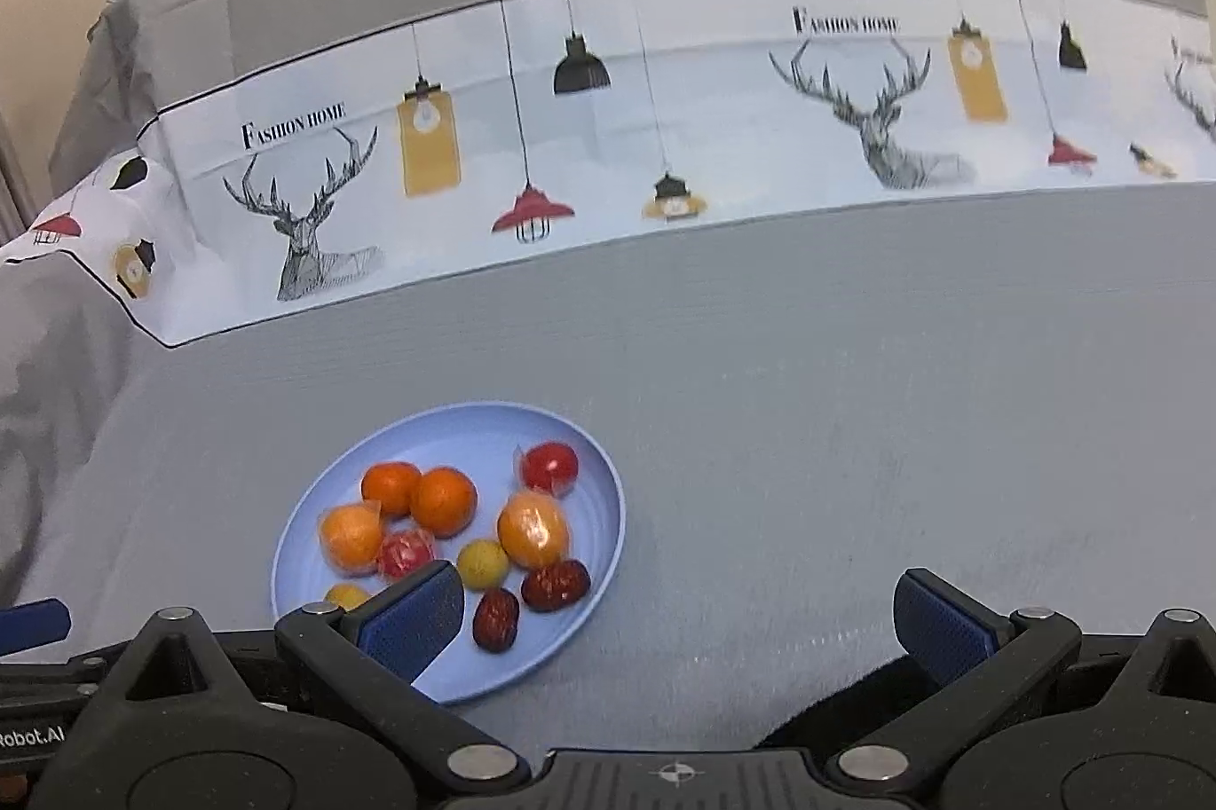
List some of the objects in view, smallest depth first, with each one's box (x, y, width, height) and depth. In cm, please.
- dark red date: [472, 587, 47, 66]; 28.5 cm
- yellow-green fruit: [325, 582, 47, 29]; 29.2 cm
- dark red date: [521, 559, 69, 53]; 29.7 cm
- red wrapped candy: [377, 527, 58, 55]; 30.7 cm
- yellow-green fruit: [456, 539, 53, 53]; 30.7 cm
- orange fruit: [497, 491, 73, 78]; 30.9 cm
- orange fruit: [319, 504, 64, 71]; 31.2 cm
- orange fruit: [410, 468, 68, 70]; 32.8 cm
- orange fruit: [360, 461, 61, 57]; 34.4 cm
- red wrapped candy: [517, 441, 63, 57]; 34.6 cm
- light blue plate: [272, 402, 353, 301]; 38.6 cm

